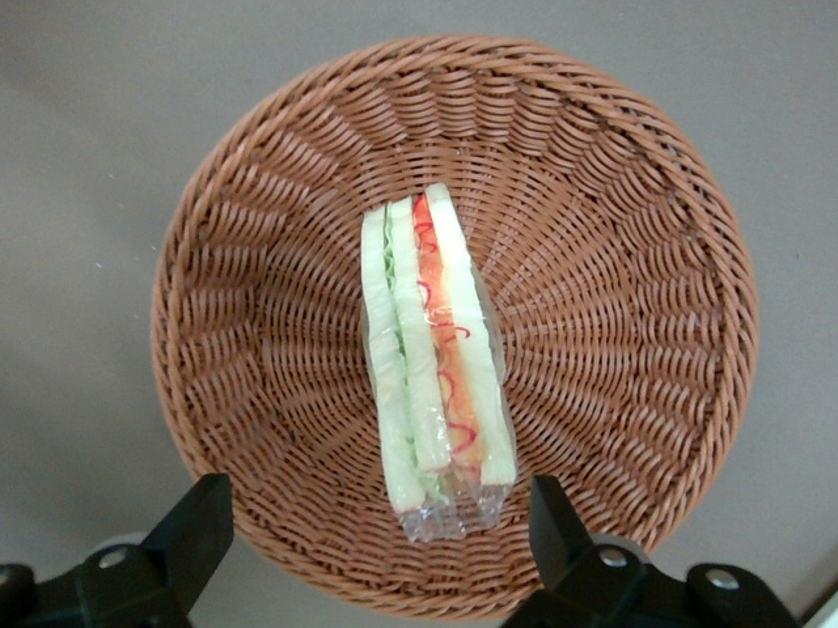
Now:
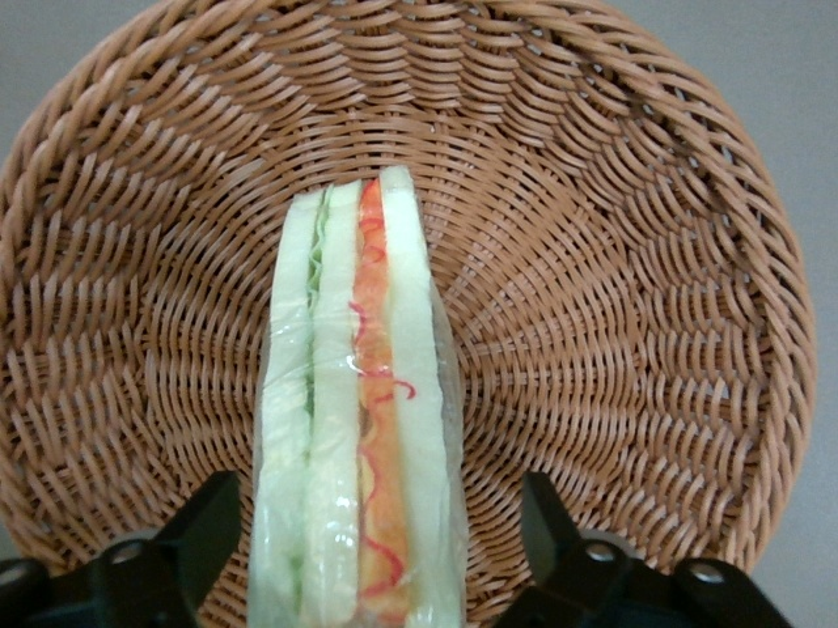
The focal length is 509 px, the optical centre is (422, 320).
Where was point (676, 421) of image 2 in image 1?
[665, 350]
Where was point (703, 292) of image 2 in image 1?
[671, 249]
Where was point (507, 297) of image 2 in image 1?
[526, 269]
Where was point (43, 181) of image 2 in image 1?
[200, 223]
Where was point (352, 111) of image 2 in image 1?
[398, 146]
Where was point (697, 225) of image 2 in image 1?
[658, 201]
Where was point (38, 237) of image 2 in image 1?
[196, 262]
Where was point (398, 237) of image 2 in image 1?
[445, 234]
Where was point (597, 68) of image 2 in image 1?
[571, 99]
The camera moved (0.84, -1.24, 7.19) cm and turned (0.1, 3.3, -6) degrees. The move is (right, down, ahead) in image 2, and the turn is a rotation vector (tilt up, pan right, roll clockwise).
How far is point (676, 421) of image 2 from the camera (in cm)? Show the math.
In image 1: (665, 350)
Lens distortion: small
Without the rotation = (665, 350) rotated by (-0.1, -3.3, 6) degrees = (626, 373)
Shift in x = 626 - 676 = -50 px
Pixels from centre = 626 - 422 = 204 px
Depth = (focal length * move right - pixels from centre * move ahead) / shift = (509 * 0.84 - 204 * 7.19) / (-50) = (427.56 - 1466.76) / (-50) = -1039.2 / (-50) = 20.8 cm
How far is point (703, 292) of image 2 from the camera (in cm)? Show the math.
In image 1: (671, 249)
Lens distortion: small
Without the rotation = (671, 249) rotated by (-0.1, -3.3, 6) degrees = (641, 276)
Shift in x = 641 - 703 = -62 px
Pixels from centre = 641 - 422 = 219 px
Depth = (focal length * move right - pixels from centre * move ahead) / shift = (509 * 0.84 - 219 * 7.19) / (-62) = (427.56 - 1574.61) / (-62) = -1147.05 / (-62) = 18.5 cm
